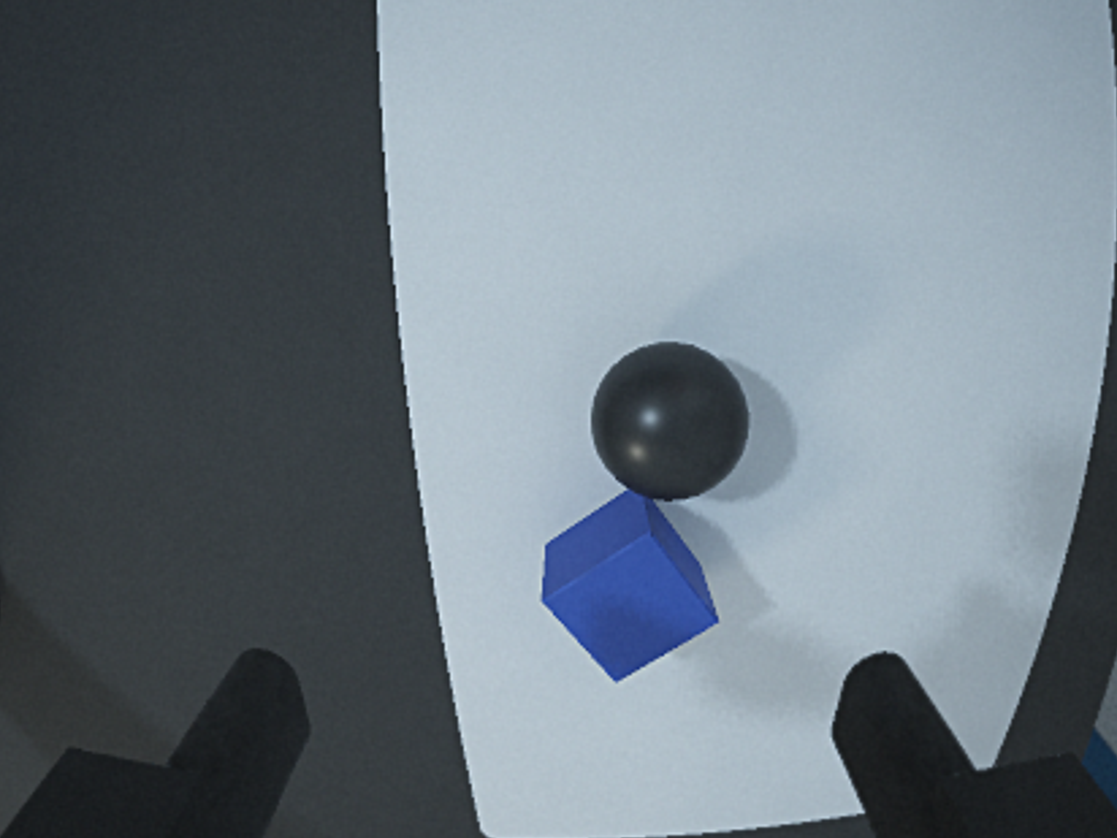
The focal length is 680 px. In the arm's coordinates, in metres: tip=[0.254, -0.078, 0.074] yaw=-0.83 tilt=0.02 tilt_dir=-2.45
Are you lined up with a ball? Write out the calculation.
Ball: at (671, 421)
Spot straight below the gripper: (572, 458)
Offset right in the image: about 0.022 m
Offset up in the image: about 0.023 m
Image right, in the arm's axes = (cos(yaw), sin(yaw)) = (cos(-0.83), sin(-0.83)) = (0.675, -0.738)
Image up, in the arm's axes = (-sin(yaw), cos(yaw)) = (0.738, 0.675)
Move = offset right * image right + offset up * image up = 0.022 * (0.675, -0.738) + 0.023 * (0.738, 0.675) = (0.032, -0.001) m
Goal = tip + move = (0.254, -0.078) + (0.032, -0.001) = (0.286, -0.079) m
Length of the move = sqrt(0.032^2 + (-0.001)^2) = 0.032 m
Lined up (within 0.02 m)? 0.032 >= 0.02, so no
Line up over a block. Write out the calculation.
Block: at (627, 584)
Spot straight below the gripper: (572, 458)
Offset right in the image: about 0.014 m
Offset up in the image: about -0.021 m
Image right, in the arm's axes = (cos(yaw), sin(yaw)) = (cos(-0.83), sin(-0.83)) = (0.675, -0.738)
Image up, in the arm's axes = (-sin(yaw), cos(yaw)) = (0.738, 0.675)
Move = offset right * image right + offset up * image up = 0.014 * (0.675, -0.738) + (-0.021) * (0.738, 0.675) = (-0.006, -0.025) m
Goal = tip + move = (0.254, -0.078) + (-0.006, -0.025) = (0.248, -0.103) m
Length of the move = sqrt((-0.006)^2 + (-0.025)^2) = 0.026 m
Lined up before moving (within 0.02 m)? 0.026 >= 0.02, so no
